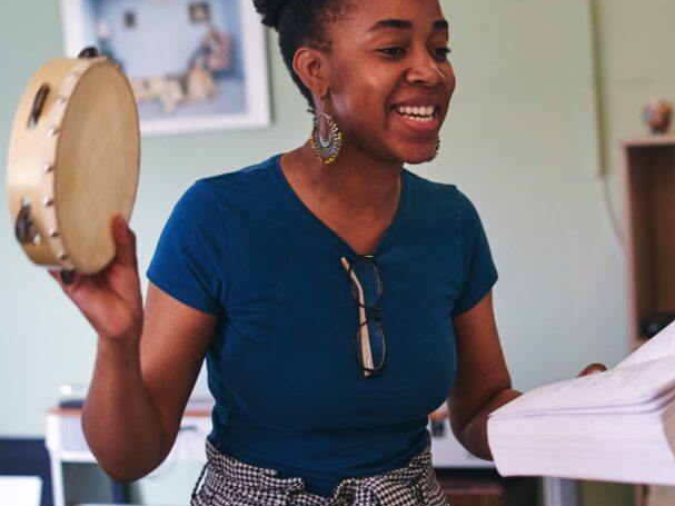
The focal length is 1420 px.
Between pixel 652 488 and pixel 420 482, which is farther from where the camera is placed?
pixel 652 488

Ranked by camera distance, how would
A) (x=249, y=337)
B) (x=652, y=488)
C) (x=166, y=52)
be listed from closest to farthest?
(x=249, y=337)
(x=652, y=488)
(x=166, y=52)

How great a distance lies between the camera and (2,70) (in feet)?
14.2

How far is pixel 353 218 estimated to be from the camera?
1488 millimetres

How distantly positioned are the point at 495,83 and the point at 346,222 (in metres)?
2.38

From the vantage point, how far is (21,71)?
432 cm

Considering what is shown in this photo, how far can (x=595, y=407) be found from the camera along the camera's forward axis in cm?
115

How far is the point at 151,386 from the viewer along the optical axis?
1.37 meters

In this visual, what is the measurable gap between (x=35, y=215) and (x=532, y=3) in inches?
112

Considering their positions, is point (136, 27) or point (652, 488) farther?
point (136, 27)

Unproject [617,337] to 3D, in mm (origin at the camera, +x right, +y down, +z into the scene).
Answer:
(750, 227, 3759)

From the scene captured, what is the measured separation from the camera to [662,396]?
3.54 feet

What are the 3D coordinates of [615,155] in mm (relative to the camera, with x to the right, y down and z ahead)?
(735, -259, 3706)

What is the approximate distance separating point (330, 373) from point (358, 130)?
9.7 inches

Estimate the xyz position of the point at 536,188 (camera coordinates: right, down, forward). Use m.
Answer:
(0.53, -0.17, 3.78)

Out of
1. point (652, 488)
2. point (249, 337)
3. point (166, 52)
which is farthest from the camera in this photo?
point (166, 52)

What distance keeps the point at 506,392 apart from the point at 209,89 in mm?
2564

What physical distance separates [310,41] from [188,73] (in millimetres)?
2628

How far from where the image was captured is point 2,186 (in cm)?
437

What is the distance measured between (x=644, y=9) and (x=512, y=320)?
0.90m

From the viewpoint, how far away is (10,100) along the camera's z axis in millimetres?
4343

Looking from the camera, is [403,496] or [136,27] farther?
[136,27]

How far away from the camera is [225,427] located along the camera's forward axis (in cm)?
149
